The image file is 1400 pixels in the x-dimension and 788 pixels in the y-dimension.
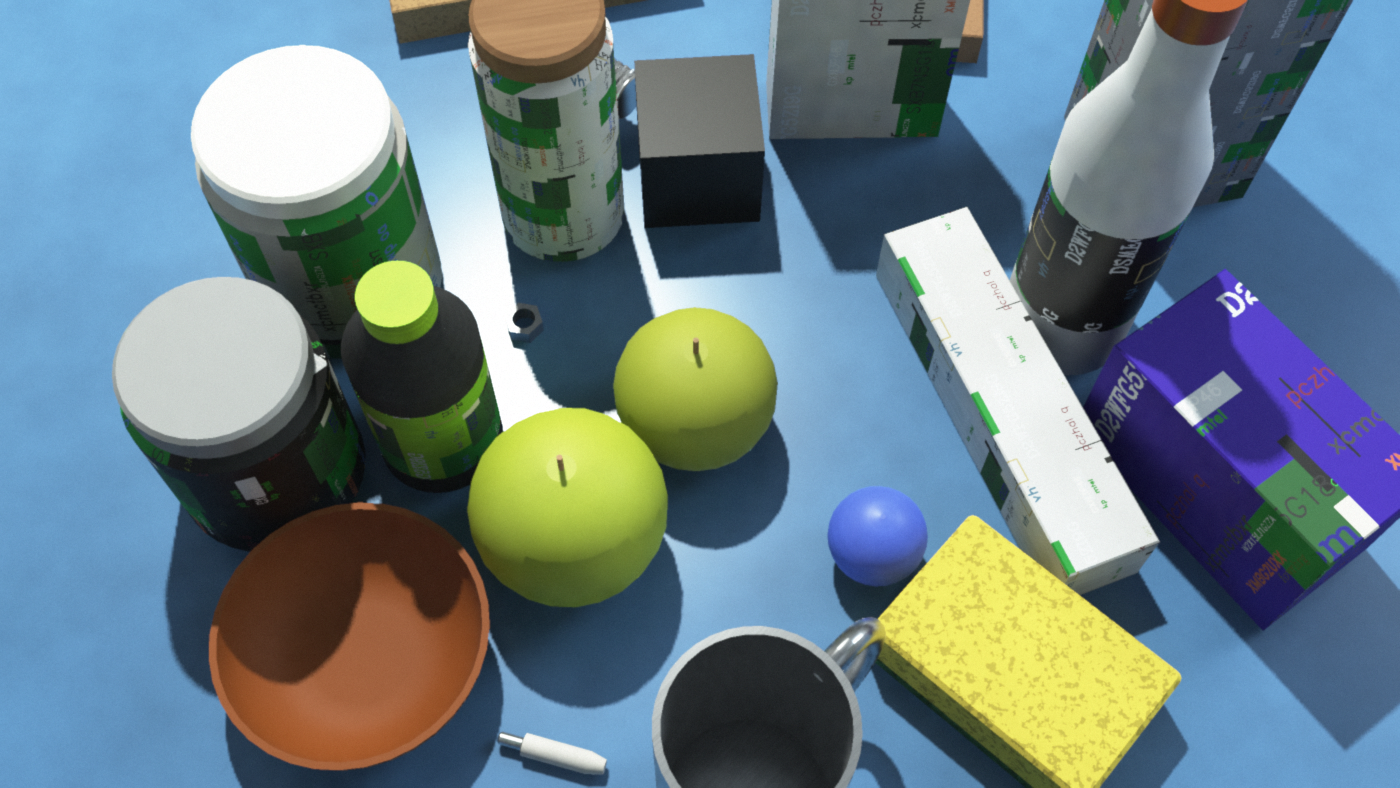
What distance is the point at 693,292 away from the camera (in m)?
0.726

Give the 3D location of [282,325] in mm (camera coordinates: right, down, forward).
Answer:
(-165, -27, 592)

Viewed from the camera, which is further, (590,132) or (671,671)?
(590,132)

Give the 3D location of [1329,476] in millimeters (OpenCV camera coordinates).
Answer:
(251, 33, 596)

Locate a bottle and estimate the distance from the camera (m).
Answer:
(1123, 184), 0.579 m

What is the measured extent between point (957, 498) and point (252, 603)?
1.020 feet

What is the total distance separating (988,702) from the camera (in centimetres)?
59.9

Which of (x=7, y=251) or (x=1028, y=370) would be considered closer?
(x=1028, y=370)

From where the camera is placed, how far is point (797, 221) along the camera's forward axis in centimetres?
74.6

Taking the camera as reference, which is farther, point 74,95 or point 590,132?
point 74,95

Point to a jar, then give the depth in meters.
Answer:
(550, 122), 0.632 meters

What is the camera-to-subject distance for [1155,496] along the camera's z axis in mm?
662

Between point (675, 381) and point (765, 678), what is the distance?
133mm

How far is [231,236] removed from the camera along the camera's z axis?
0.631 m

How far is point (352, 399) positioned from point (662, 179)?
7.02 inches

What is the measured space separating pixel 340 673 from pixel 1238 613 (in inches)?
15.25

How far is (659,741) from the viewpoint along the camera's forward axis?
509 mm

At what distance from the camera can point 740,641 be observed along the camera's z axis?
1.747 feet

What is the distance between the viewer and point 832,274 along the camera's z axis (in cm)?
73.2
